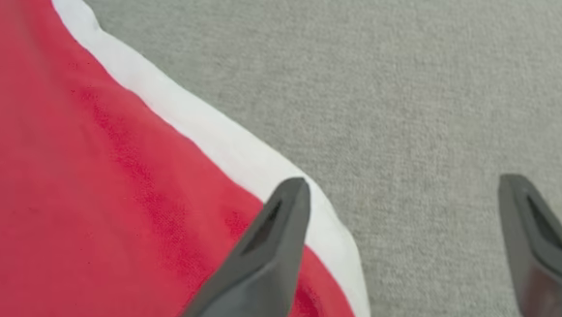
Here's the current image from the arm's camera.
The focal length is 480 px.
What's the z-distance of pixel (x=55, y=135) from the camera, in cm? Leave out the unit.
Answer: 18.6
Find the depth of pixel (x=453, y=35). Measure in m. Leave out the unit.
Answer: 0.247
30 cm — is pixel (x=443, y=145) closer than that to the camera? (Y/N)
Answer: Y
